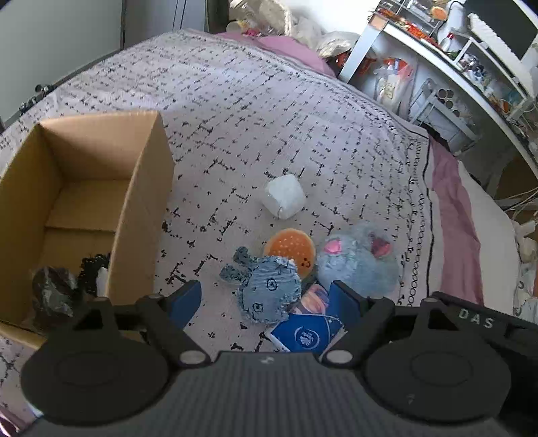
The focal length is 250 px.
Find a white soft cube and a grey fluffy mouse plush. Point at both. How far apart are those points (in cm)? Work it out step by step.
White soft cube: pixel (284, 196), depth ≈ 25.1 cm
Grey fluffy mouse plush: pixel (356, 266), depth ≈ 20.0 cm
Gap across the image ≈ 8.6 cm
Depth gap = 25.1 − 20.0 = 5.1 cm
Distance = √(gap across the image² + depth gap²) = √(8.6² + 5.1²) = 10.0 cm
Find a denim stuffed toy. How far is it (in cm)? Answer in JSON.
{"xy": [266, 288], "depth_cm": 19.3}
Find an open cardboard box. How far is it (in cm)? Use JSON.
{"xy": [144, 201], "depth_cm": 16.3}
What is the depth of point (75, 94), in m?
0.297
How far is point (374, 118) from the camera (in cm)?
46.6
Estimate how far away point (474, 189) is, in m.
0.505
